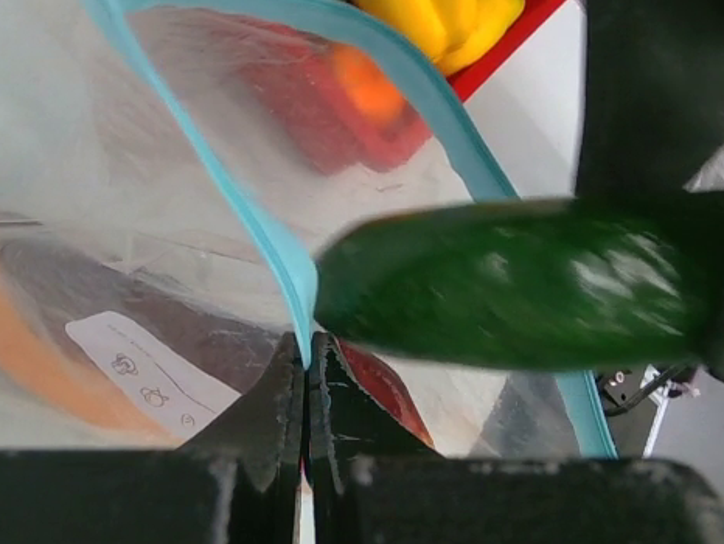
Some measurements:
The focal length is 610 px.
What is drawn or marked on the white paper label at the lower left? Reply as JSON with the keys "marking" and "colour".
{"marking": "small line-drawn symbols and a line", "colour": "black"}

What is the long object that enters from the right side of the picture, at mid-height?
A dark green vegetable, like a cucumber or zucchini

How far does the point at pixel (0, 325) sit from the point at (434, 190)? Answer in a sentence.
I get 298 millimeters.

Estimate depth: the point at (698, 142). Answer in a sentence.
It's 172 millimeters away.

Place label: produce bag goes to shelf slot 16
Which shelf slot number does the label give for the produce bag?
The label gives shelf slot 16.

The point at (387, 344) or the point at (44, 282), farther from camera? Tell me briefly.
The point at (44, 282), by depth.

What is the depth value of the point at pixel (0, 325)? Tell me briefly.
Around 283 millimeters.

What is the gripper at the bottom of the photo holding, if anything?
It is pinching the light blue edge of a clear plastic bag.

